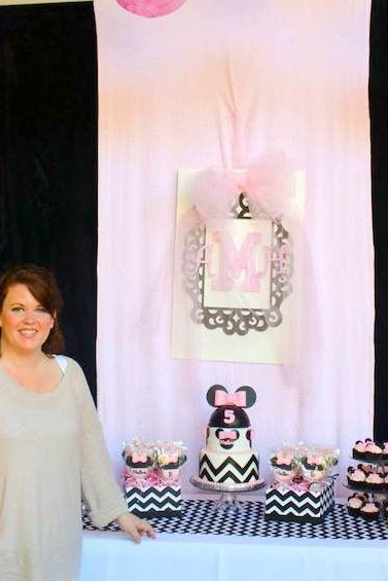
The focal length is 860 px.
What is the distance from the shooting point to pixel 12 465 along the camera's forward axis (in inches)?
81.4

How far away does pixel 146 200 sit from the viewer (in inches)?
126

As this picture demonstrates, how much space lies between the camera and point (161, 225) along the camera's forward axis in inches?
126

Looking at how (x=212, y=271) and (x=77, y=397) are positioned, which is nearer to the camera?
(x=77, y=397)

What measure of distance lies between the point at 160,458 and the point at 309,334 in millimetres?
694

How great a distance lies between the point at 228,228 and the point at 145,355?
0.55m

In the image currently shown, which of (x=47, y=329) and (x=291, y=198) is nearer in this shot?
(x=47, y=329)

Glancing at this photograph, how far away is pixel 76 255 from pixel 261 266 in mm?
696

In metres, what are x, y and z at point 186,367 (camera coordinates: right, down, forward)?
(-0.03, 0.28, 3.15)

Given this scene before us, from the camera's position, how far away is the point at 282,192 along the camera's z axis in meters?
3.00

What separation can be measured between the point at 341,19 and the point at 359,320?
1096 millimetres

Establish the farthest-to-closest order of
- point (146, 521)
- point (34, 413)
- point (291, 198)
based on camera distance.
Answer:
point (291, 198) > point (146, 521) > point (34, 413)

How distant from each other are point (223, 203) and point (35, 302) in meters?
1.07

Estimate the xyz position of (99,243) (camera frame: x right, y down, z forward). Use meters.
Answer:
(-0.35, -0.18, 3.22)

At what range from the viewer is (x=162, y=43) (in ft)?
10.5

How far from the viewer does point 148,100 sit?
3206 millimetres

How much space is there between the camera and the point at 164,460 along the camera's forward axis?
279cm

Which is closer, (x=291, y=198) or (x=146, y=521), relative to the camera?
(x=146, y=521)

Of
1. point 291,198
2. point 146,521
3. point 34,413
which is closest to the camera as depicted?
point 34,413

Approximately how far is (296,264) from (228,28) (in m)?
0.92

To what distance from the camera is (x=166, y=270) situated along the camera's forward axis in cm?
317

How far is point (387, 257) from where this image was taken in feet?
10.1

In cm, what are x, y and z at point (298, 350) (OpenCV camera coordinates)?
(37, 21, 309)
